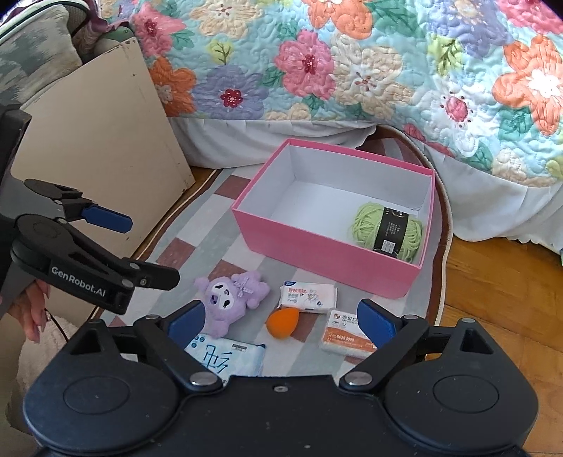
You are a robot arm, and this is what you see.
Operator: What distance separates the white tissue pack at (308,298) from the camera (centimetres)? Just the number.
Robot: 38.4
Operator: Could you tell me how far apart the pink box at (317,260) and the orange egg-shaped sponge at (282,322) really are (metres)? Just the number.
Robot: 0.105
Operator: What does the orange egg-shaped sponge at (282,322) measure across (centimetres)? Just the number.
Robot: 4.2
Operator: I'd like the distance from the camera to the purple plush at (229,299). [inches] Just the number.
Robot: 15.1
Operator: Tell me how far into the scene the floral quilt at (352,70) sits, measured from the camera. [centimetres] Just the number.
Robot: 35.3
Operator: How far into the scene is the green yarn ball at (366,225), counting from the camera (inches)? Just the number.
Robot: 15.4
